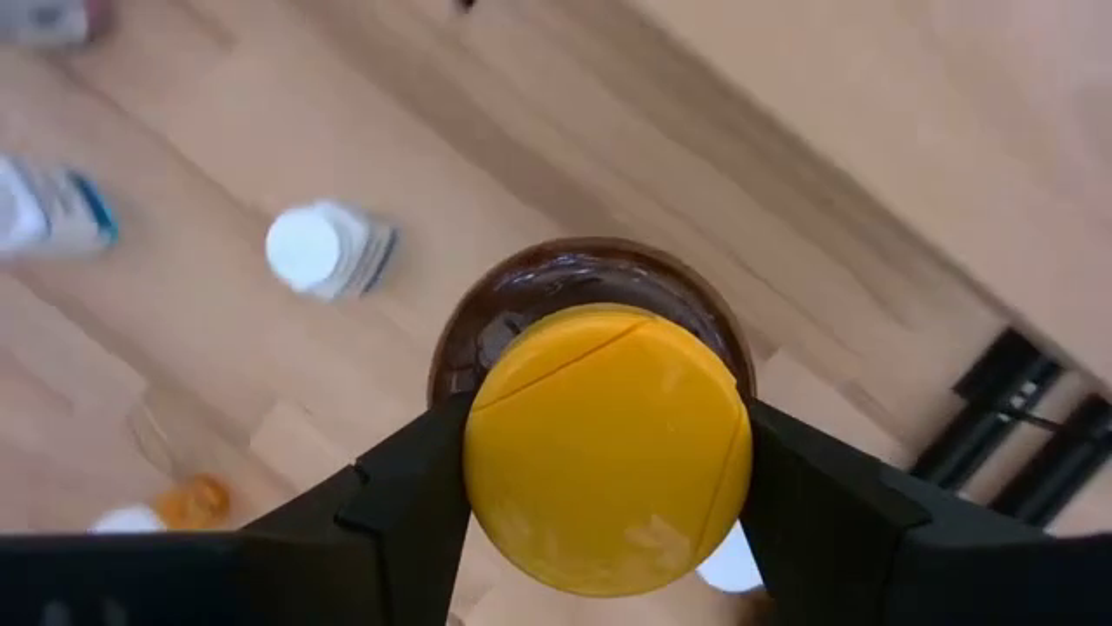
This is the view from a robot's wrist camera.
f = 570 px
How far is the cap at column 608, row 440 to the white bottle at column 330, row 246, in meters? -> About 0.238 meters
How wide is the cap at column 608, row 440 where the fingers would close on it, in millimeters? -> About 45 millimeters
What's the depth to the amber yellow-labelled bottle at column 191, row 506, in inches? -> About 14.2 inches
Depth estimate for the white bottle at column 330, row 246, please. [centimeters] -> About 28.3 centimeters
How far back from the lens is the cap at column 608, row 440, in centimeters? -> About 8.5 centimeters
